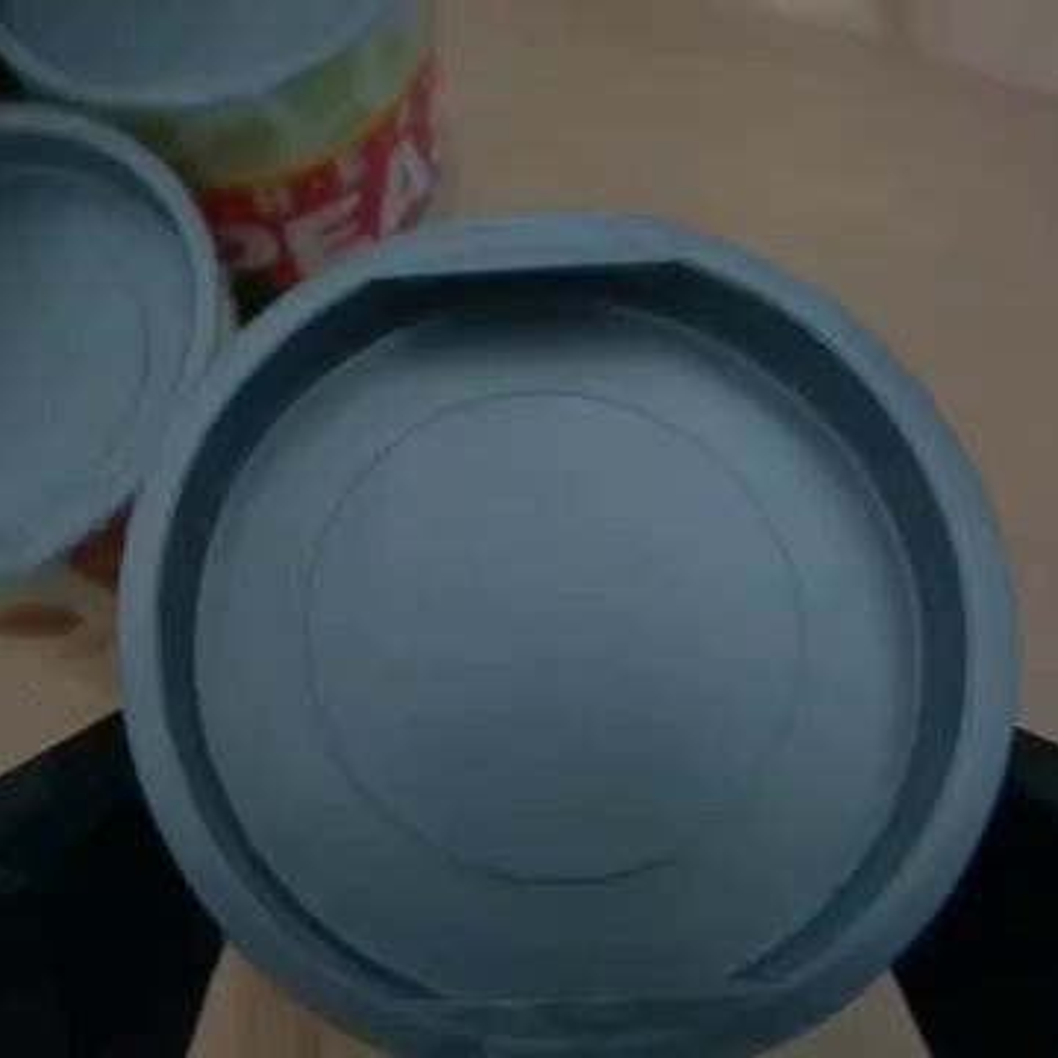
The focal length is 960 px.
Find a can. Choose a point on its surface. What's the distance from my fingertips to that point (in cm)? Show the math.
Where the fingertips would meet: at (559, 705), depth ≈ 11.0 cm
Can: at (571, 650), depth ≈ 6.8 cm
Ahead = object depth - fingertip depth = 6.8 - 11.0 = -4.2 cm
Right of the fingertips ≈ -0.3 cm
Down from the fingertips ≈ -1.1 cm
Straight-line distance = sqrt(ahead^2 + right^2 + down^2) = sqrt((-4.2)^2 + (-0.3)^2 + (-1.1)^2) = 4.4 cm
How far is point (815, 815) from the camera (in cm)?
6.6
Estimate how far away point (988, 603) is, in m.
0.066
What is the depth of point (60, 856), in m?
0.061
